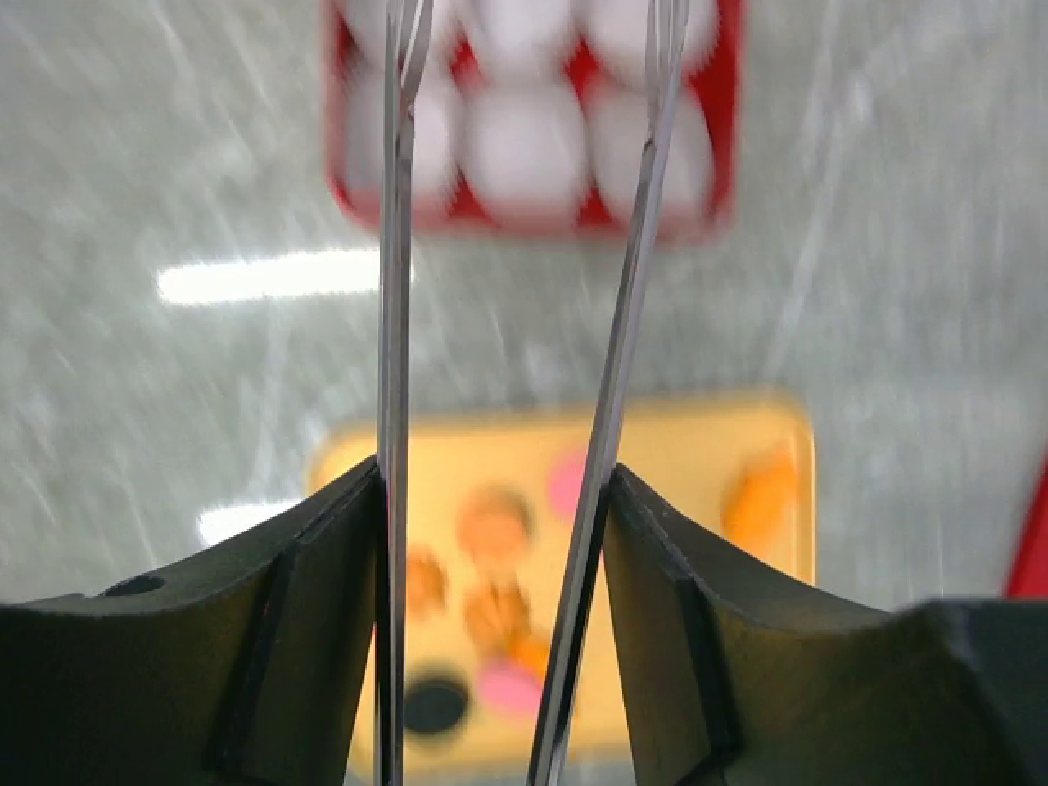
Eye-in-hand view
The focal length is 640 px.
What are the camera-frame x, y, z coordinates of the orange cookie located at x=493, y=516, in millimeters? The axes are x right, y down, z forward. [-16, 69, 370]
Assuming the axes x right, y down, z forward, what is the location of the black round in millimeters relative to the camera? [-51, 183, 389]
